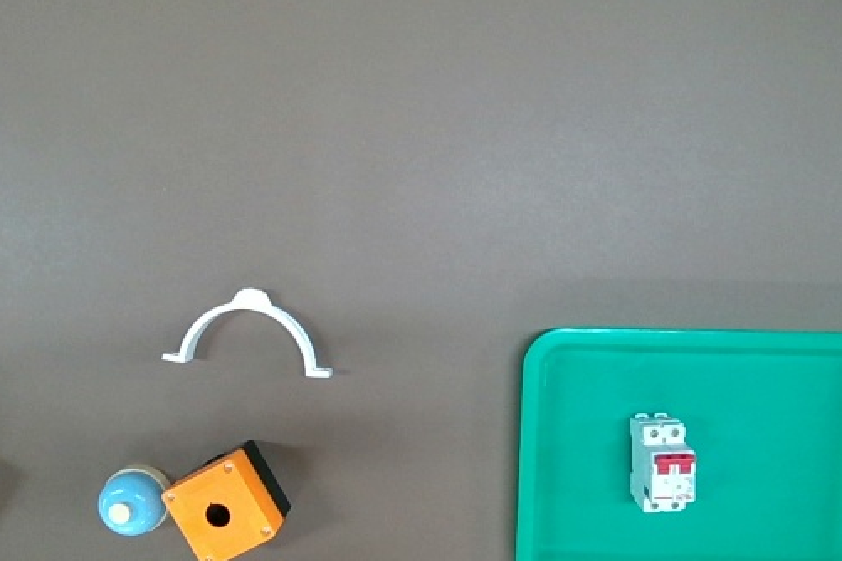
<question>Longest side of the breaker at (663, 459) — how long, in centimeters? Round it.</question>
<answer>8</answer>
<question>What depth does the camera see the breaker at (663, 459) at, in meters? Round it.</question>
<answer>0.52</answer>
